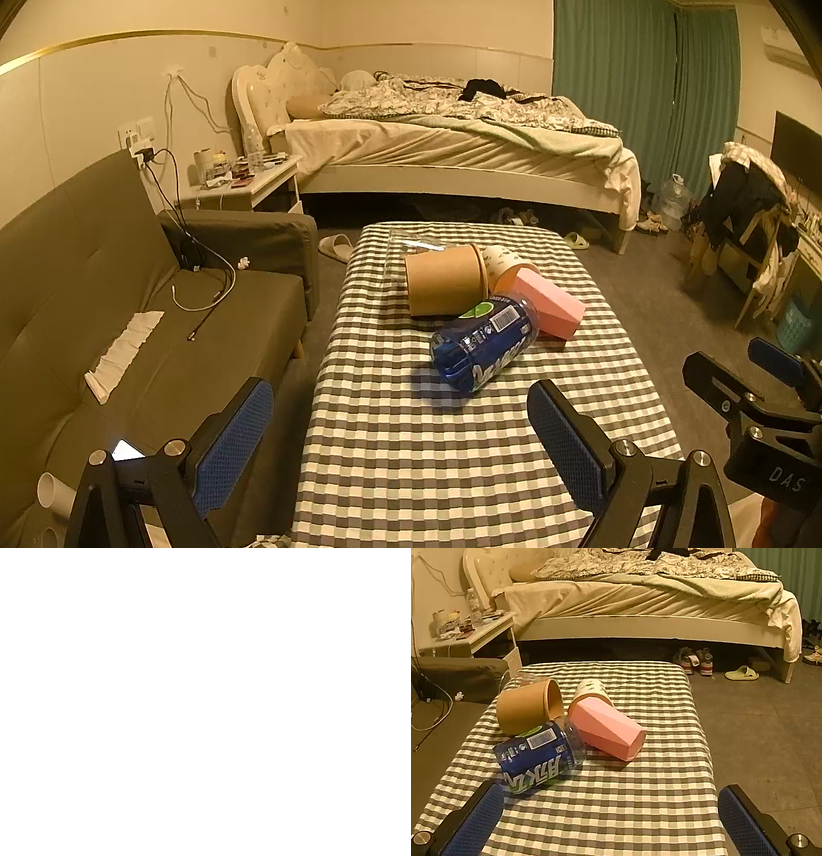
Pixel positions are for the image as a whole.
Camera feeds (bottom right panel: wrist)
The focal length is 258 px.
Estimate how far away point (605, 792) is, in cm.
31.1
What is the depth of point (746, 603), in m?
1.229
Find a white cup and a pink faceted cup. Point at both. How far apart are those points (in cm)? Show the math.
White cup: at (590, 688), depth ≈ 39.2 cm
Pink faceted cup: at (608, 728), depth ≈ 33.2 cm
Gap across the image ≈ 6.3 cm
Depth gap = 39.2 − 33.2 = 6.0 cm
Straight-line distance = √(gap across the image² + depth gap²) = √(6.3² + 6.0²) = 8.7 cm
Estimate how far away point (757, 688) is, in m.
1.426
